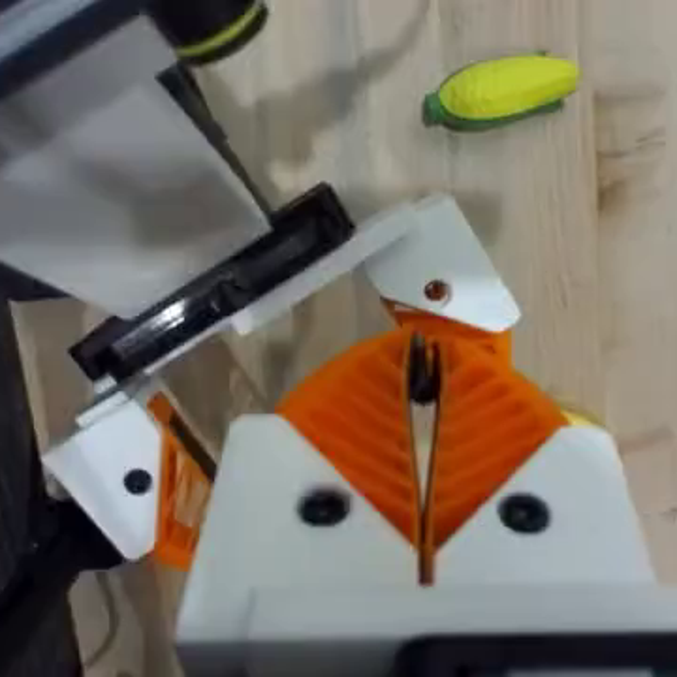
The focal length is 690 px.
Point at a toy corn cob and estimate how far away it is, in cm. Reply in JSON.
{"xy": [501, 91], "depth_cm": 38.3}
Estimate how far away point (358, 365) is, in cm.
17.8
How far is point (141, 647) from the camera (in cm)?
45.2
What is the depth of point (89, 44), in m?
0.110
